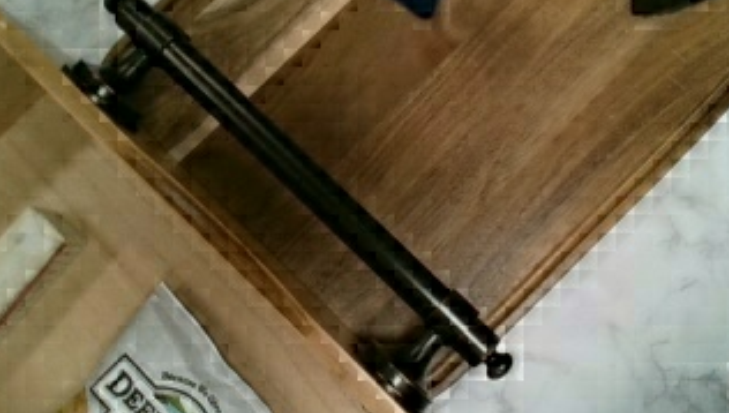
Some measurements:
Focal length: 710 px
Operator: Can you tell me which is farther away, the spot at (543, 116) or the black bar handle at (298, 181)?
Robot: The spot at (543, 116) is the farther one.
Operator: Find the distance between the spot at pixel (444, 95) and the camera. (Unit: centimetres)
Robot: Its depth is about 45.5 cm.
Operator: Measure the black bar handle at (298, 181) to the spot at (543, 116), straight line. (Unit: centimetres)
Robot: Roughly 16.8 cm.
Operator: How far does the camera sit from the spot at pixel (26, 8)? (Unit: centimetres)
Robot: Its depth is about 49.4 cm.
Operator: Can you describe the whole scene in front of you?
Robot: A wooden surface with a dark metal bar handle mounted on it runs diagonally across the view, next to a pale marbled surface. At the lower left, beyond a lighter wooden edge, there is a whitish bag with printed lettering and a pale block-like item. Parts of dark objects show along the top edge.
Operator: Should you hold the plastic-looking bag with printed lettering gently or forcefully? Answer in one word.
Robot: Gently
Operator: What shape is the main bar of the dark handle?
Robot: A long, straight cylinder
